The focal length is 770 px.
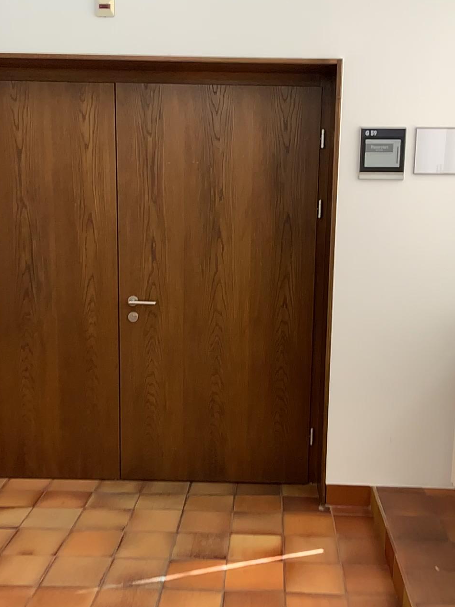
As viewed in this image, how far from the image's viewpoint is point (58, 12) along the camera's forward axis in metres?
3.65

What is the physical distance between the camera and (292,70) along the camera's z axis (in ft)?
12.5

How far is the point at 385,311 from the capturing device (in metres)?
3.76

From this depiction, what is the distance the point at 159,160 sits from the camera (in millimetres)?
3973

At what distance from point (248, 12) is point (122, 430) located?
7.34 feet

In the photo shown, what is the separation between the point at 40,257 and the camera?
161 inches

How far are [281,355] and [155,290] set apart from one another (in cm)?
75

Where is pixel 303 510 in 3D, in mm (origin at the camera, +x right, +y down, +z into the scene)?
(379, 1038, 3820)

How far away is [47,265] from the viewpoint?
161 inches

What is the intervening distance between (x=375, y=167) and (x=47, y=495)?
91.8 inches

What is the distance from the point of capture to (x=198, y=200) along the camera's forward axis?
3994 millimetres

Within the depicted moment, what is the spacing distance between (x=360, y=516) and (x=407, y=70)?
2.15m

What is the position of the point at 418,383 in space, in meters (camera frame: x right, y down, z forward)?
(0.95, 0.40, 3.80)

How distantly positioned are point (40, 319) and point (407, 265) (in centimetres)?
194

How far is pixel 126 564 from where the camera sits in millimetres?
3246

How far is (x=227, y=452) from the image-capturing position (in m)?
4.20

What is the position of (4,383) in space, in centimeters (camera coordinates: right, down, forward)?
(-121, 44, 421)

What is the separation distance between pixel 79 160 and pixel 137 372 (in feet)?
3.79
